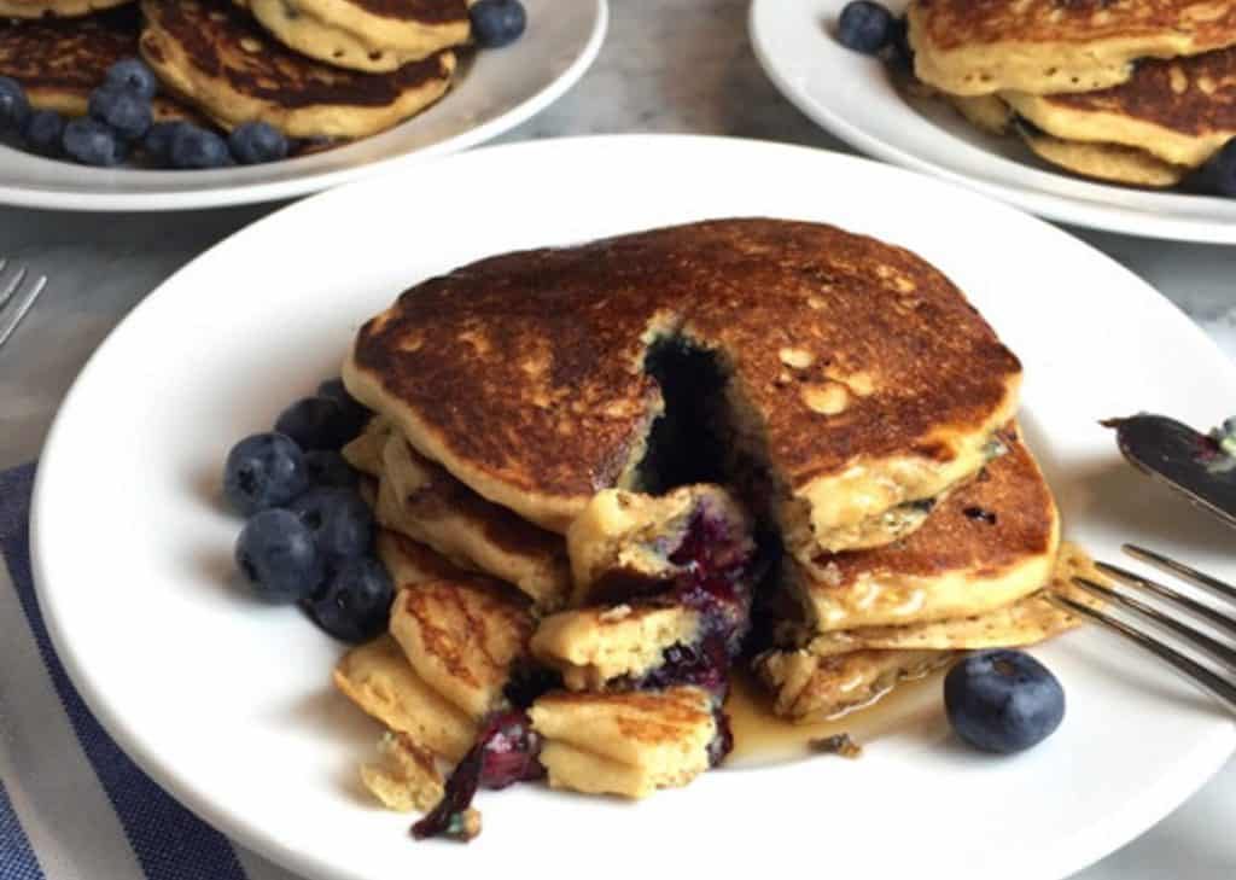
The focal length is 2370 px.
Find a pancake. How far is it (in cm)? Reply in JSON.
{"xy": [729, 303], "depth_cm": 36.7}
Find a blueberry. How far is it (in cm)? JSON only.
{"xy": [1002, 701], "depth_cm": 31.6}
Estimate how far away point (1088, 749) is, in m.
0.319
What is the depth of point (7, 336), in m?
0.433
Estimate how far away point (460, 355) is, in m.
0.364
